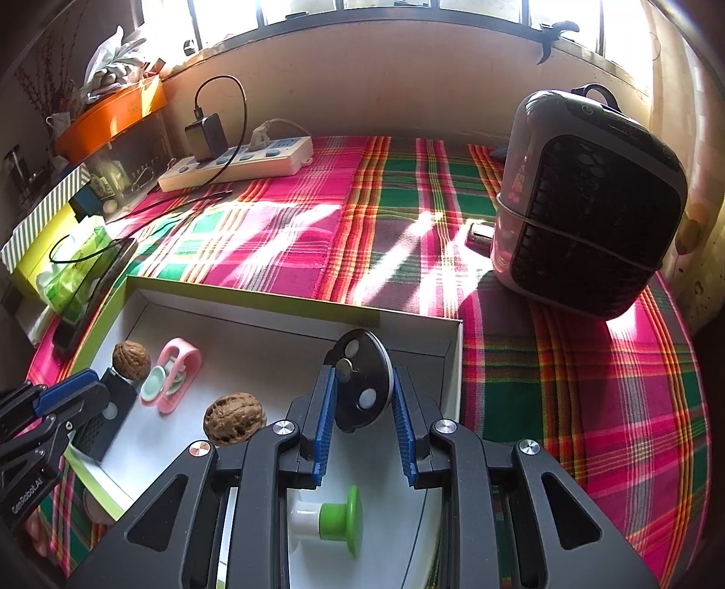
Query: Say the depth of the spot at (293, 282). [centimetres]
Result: 19 centimetres.
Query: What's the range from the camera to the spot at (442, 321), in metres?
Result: 0.12 metres.
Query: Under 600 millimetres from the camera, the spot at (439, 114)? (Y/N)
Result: Y.
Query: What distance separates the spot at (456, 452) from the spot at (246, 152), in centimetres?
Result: 39 centimetres.
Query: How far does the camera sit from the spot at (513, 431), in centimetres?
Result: 12 centimetres.
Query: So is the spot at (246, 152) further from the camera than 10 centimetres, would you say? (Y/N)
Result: Y.
